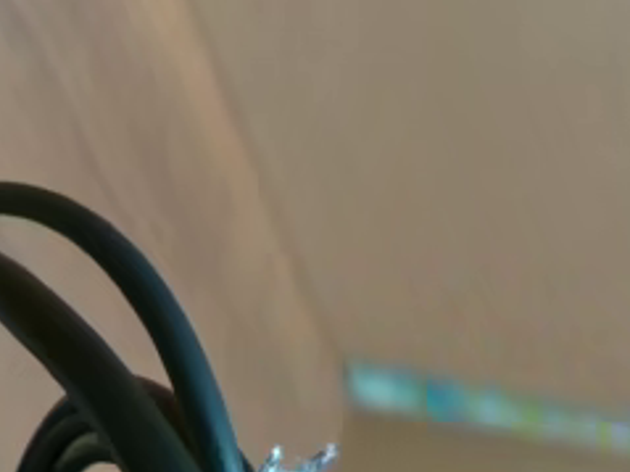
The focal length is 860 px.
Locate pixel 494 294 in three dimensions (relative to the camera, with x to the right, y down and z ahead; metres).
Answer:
(0.164, 0.053, 0.807)

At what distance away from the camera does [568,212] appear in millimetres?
694

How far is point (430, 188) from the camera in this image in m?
0.725

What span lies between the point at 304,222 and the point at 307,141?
0.110 meters

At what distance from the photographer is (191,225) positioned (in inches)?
26.60

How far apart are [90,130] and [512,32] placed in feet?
0.947

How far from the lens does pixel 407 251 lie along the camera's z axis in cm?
80.1

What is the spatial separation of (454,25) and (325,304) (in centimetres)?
39.5

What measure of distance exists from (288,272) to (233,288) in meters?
0.108

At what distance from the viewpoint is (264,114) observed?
28.36 inches

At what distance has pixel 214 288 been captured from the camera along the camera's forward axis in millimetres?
714

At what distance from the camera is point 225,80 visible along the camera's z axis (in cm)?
70.3

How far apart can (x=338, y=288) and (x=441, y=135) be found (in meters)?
0.255

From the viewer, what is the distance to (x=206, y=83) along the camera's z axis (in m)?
0.680

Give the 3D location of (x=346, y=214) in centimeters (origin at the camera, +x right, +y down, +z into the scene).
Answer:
(2.7, -2.0, 78.9)

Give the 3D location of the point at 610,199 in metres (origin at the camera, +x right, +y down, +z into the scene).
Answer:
(0.224, -0.028, 0.669)

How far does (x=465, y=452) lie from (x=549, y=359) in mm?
172

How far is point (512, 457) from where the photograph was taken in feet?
3.109
